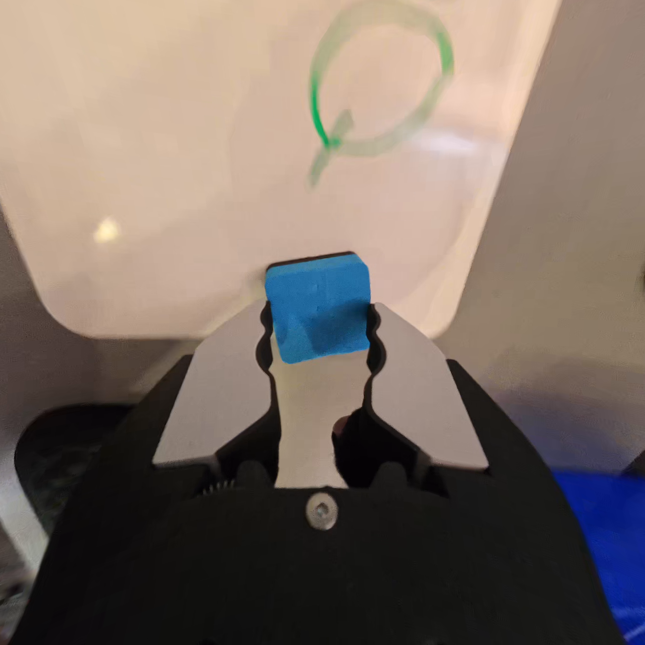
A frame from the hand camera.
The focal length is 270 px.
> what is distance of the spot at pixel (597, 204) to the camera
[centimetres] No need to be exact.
15 centimetres.
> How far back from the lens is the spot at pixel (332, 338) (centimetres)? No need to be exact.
14 centimetres.
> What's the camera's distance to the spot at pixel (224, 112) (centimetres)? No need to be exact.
11 centimetres.
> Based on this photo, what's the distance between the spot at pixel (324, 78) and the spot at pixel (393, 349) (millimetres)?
114 millimetres.
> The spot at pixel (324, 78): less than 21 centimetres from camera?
Yes.
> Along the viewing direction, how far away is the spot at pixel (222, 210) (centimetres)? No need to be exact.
13 centimetres.
